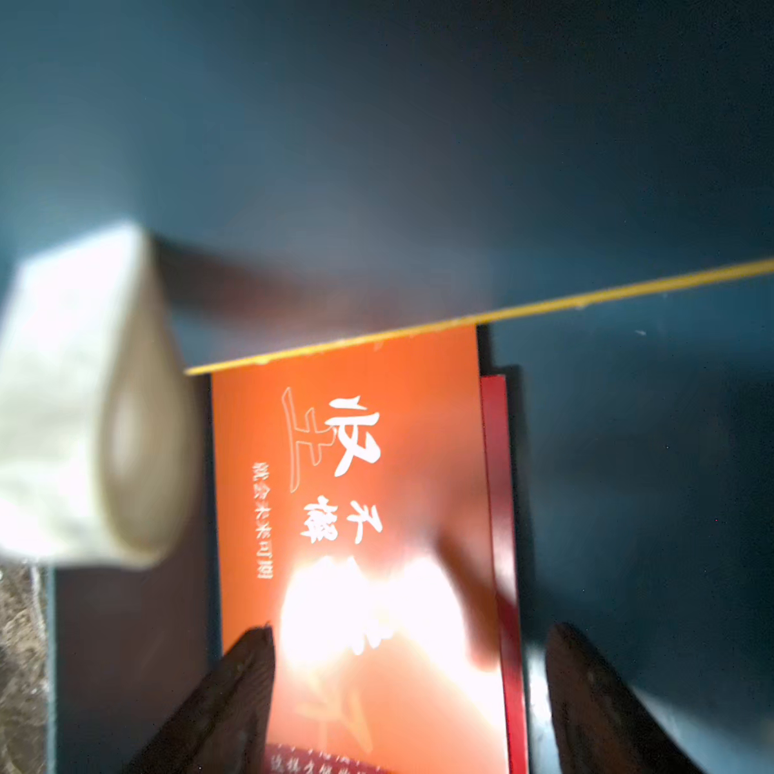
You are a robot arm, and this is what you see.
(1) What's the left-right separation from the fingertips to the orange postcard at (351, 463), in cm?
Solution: left 1.8
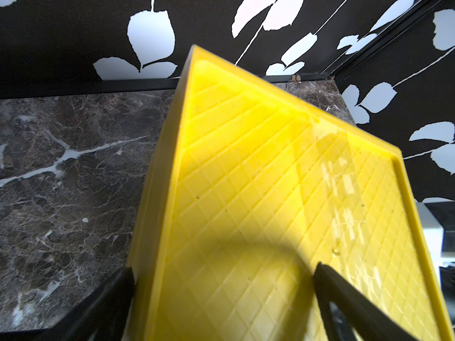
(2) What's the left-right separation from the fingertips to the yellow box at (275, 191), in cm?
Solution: right 3.2
